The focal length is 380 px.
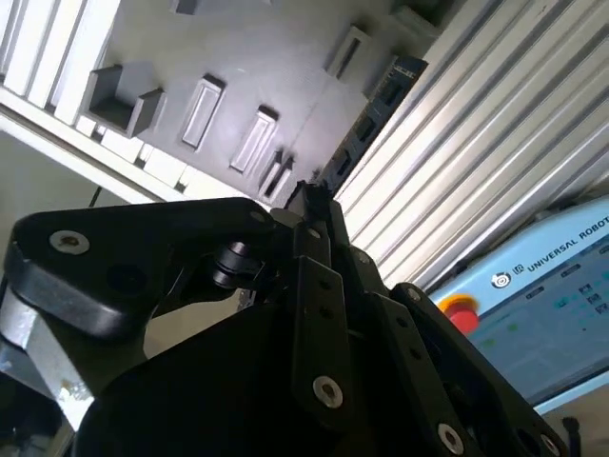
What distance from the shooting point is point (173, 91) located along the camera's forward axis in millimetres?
293

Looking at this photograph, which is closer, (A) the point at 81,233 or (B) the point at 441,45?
(A) the point at 81,233

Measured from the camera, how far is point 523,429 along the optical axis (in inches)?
3.04

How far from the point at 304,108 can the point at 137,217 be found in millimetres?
234

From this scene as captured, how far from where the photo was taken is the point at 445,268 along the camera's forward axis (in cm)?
37.9

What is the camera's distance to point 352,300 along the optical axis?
0.350ft

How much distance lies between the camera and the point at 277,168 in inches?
12.35

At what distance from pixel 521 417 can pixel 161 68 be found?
0.999 feet

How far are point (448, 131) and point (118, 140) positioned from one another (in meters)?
0.279

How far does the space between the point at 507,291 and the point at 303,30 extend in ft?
0.951

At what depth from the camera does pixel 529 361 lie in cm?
39.8

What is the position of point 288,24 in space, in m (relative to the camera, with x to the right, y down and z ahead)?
(-0.011, -0.147, 0.270)

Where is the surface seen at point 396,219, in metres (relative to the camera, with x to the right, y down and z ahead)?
(0.087, -0.008, 0.354)

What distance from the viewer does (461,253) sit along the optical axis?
0.370 m

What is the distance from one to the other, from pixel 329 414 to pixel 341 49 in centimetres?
27.2

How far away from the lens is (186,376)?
0.207ft

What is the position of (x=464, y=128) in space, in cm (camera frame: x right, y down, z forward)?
(13.5, -8.3, 31.2)

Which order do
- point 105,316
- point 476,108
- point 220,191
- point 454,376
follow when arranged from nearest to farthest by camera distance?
point 105,316 → point 454,376 → point 476,108 → point 220,191

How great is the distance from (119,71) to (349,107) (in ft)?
0.587

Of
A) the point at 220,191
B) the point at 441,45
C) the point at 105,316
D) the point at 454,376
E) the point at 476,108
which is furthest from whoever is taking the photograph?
the point at 220,191

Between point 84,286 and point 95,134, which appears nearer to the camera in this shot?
point 84,286

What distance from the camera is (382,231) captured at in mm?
360

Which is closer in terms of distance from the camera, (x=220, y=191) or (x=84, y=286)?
(x=84, y=286)
